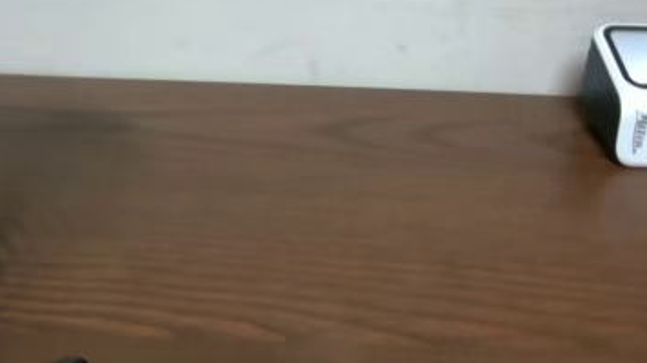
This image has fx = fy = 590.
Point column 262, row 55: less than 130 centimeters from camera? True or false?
true

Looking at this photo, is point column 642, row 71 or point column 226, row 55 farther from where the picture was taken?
point column 226, row 55

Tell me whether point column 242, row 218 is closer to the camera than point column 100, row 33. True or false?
true

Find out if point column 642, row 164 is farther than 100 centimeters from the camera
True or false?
false

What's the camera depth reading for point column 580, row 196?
about 43.3 centimeters

